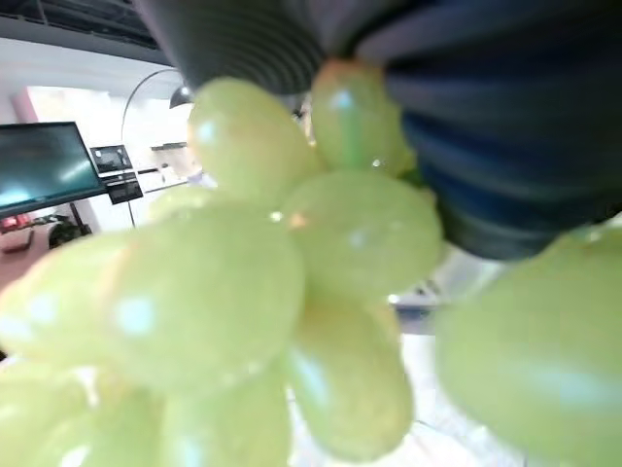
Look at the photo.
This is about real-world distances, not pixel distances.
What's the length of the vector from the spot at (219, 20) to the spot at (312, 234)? From the spot at (219, 20) to the spot at (312, 234) it is 1.8 inches.
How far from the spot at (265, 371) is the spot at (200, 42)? The estimated distance from the spot at (265, 371) to the spot at (200, 42) is 2.9 inches.
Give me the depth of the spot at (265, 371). The distance between the lens and the spot at (265, 371) is 2.8 inches.
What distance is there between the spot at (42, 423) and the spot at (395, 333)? Measured in 3D, the distance from the spot at (42, 423) to the spot at (395, 333) is 3.3 inches.
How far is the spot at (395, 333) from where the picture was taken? The distance from the camera to the spot at (395, 333) is 2.9 inches.
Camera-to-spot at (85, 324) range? The depth at the spot at (85, 324) is 2.4 inches.
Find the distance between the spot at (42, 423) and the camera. The spot at (42, 423) appears at a camera distance of 2.7 inches.
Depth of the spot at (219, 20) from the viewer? Relative to the camera, the spot at (219, 20) sits at a depth of 2.4 inches.
